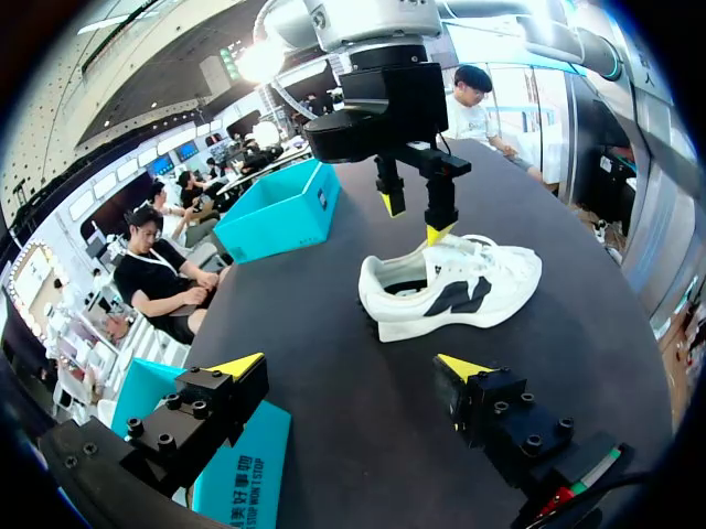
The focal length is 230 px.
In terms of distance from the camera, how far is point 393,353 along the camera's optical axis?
31.6cm

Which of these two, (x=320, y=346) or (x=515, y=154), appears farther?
(x=515, y=154)

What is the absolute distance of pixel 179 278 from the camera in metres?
1.095

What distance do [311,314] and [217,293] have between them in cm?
34.4

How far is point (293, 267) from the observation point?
1.794 ft

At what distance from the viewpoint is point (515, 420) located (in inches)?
1.74

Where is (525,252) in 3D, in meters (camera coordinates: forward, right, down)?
(0.278, 0.262, -0.025)

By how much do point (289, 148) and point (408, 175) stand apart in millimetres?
2018

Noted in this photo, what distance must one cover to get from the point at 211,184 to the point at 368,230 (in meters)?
3.055

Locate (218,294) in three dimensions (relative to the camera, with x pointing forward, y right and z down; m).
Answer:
(0.576, -0.368, 0.070)

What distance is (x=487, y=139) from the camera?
121.0 cm

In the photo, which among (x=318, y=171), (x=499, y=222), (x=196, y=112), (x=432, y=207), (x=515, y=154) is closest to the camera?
(x=432, y=207)

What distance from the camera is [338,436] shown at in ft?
0.807

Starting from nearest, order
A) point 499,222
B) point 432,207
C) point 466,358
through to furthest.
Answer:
1. point 432,207
2. point 466,358
3. point 499,222

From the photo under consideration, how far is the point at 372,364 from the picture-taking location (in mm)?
314

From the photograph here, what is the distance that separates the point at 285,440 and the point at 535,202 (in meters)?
0.717

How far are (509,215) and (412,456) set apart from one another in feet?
1.673

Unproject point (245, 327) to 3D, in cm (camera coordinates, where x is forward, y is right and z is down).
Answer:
(44.8, -22.3, 12.3)

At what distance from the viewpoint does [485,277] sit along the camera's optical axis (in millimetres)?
267

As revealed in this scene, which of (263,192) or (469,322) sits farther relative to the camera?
(263,192)

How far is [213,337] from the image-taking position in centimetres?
45.7

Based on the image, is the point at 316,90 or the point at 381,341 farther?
the point at 316,90

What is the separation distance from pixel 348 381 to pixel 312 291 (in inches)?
8.32
